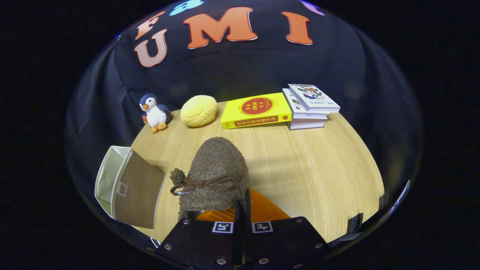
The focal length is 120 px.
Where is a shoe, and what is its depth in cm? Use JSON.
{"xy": [215, 176], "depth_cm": 12.7}
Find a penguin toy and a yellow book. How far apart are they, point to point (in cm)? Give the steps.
Penguin toy: pixel (154, 111), depth ≈ 48.6 cm
Yellow book: pixel (257, 110), depth ≈ 45.2 cm
Offset across the image ≈ 49.9 cm
Depth offset = 48.6 − 45.2 = 3.4 cm
Straight-line distance = √(offset across the image² + depth offset²) = √(49.9² + 3.4²) = 50.0 cm
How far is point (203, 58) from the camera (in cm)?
48.6
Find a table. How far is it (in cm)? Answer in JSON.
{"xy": [318, 176], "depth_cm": 29.2}
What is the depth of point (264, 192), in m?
0.29
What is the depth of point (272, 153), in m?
0.37
